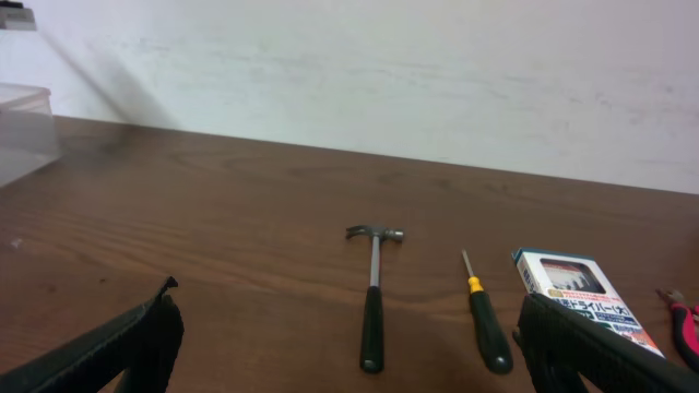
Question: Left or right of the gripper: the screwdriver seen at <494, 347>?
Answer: right

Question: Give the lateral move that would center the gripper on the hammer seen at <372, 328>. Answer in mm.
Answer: right by 21mm

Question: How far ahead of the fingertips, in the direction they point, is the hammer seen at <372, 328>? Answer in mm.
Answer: roughly 147mm

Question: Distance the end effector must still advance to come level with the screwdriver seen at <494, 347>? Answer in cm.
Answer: roughly 13cm

